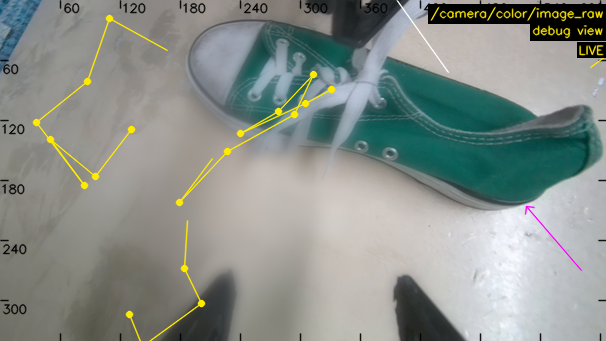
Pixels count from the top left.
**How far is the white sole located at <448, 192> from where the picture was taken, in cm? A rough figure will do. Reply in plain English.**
16 cm or so.

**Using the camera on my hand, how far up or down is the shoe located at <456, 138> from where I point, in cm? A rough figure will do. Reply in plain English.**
Jog 3 cm up.

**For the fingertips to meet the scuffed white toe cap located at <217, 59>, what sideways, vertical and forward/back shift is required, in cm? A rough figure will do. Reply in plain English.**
Move 7 cm left, 6 cm up and 13 cm forward.

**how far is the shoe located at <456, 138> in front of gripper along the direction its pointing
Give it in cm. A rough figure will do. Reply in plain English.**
About 7 cm along the axis.

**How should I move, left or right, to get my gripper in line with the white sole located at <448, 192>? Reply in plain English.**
Easy: right.

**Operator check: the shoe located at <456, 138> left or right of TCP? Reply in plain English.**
Pretty sure it's right.

